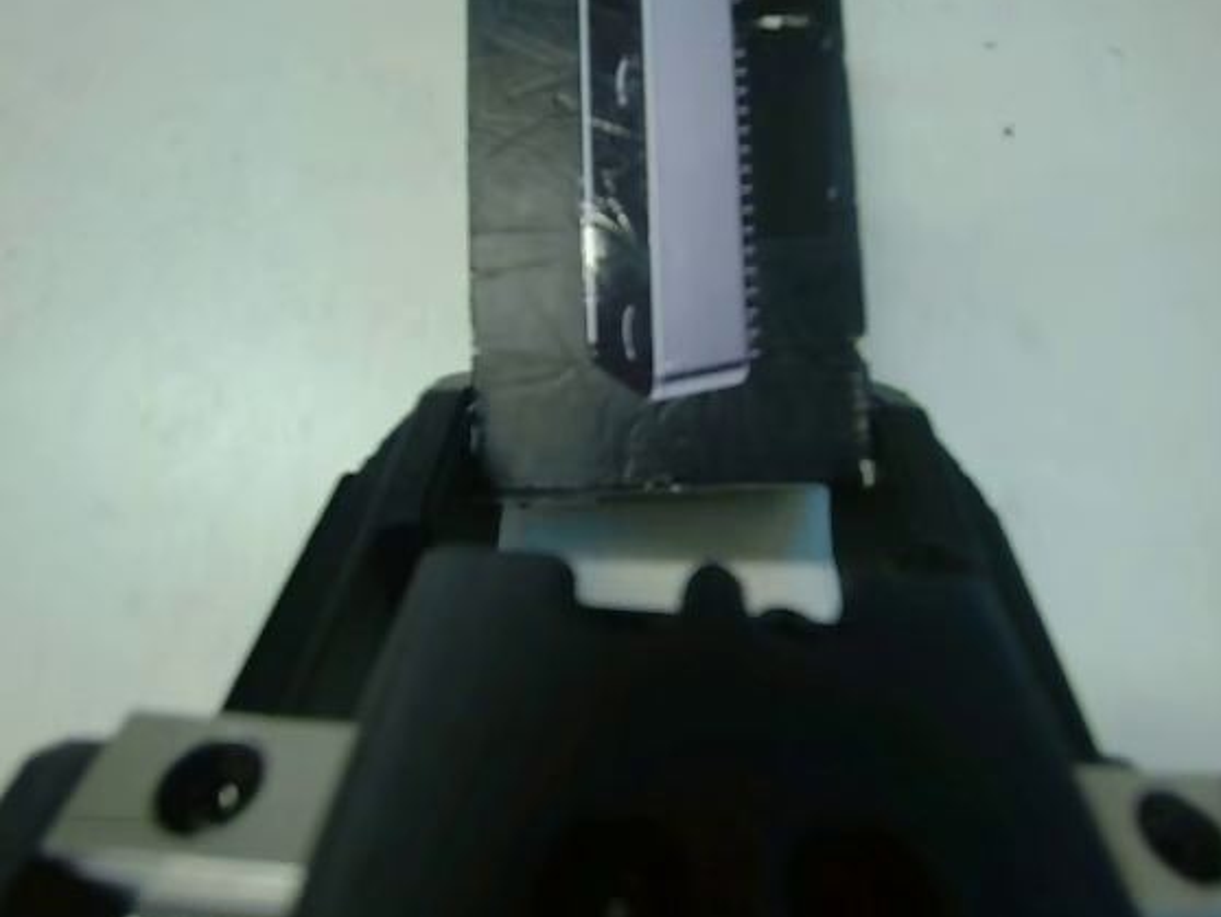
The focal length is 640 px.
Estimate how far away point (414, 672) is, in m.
0.049
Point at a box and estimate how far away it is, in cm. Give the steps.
Pixel: (668, 316)
Edges: (471, 205), (854, 195)
Span in pixels = √((854 - 471)² + (205 - 195)²) = 383 px
Actual span ≈ 5.6 cm
Depth = focal length · actual span / span in pixels = 640 · 5.6 / 383 = 9.4 cm
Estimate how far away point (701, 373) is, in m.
0.091
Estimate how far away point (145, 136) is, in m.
0.114
